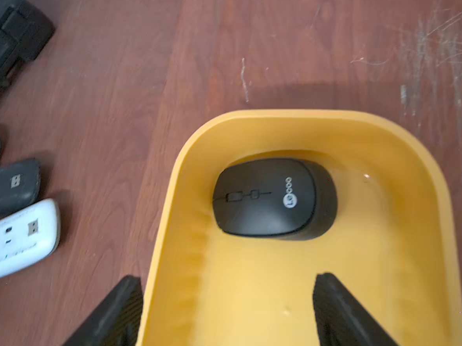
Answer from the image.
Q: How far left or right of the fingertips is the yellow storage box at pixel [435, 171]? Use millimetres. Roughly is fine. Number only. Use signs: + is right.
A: 109
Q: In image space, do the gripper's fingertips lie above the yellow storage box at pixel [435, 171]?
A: no
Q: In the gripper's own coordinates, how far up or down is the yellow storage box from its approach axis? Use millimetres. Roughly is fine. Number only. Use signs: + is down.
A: -12
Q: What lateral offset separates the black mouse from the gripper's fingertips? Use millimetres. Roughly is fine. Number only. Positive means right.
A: 31
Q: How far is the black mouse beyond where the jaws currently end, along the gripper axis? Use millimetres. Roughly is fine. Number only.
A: 92
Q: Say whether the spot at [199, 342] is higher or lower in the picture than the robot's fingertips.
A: lower
